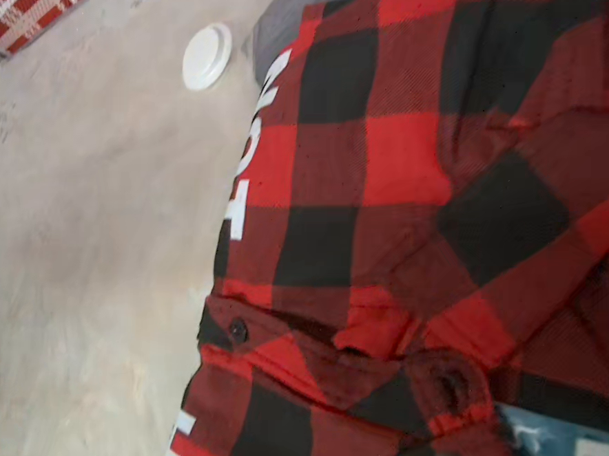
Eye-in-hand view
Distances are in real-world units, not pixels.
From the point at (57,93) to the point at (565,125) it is 0.562 m.
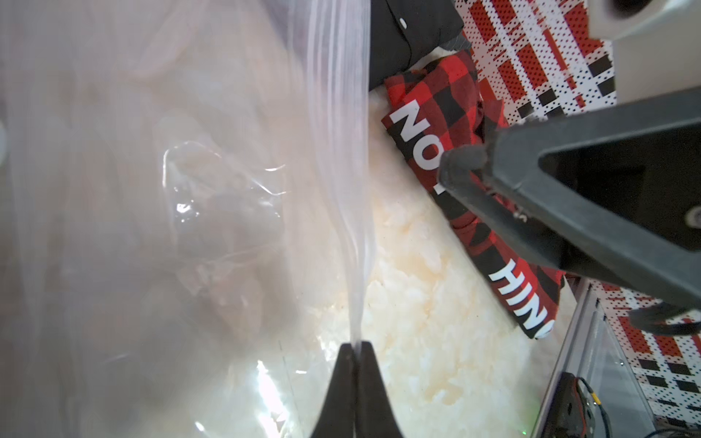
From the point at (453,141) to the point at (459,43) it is 0.208 m.
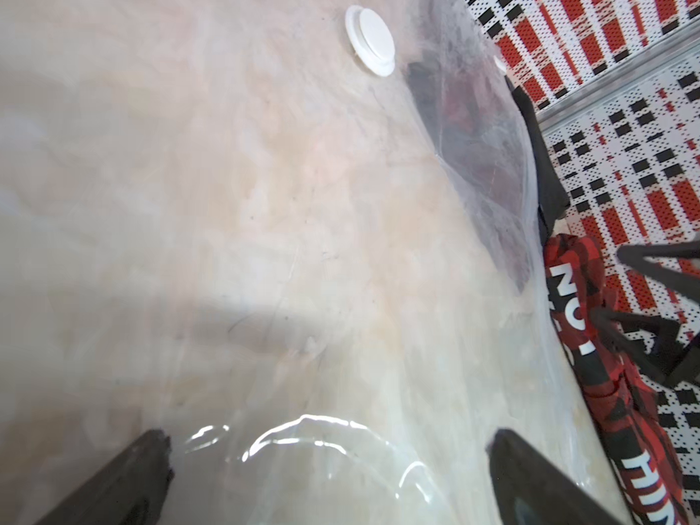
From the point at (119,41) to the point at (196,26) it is 0.042 m.
